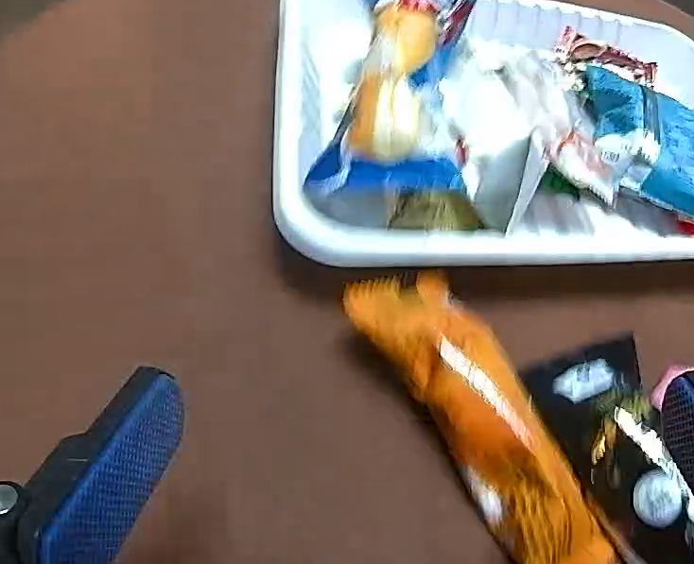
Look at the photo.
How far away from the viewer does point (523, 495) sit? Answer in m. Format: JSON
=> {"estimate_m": 0.188}
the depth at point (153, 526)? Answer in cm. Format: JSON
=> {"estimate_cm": 18.5}
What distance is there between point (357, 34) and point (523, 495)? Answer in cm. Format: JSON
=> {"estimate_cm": 29.0}
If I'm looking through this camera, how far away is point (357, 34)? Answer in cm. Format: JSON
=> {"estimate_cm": 35.4}
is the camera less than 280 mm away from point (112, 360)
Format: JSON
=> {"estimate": true}
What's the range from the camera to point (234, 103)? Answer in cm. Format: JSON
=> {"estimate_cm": 30.8}
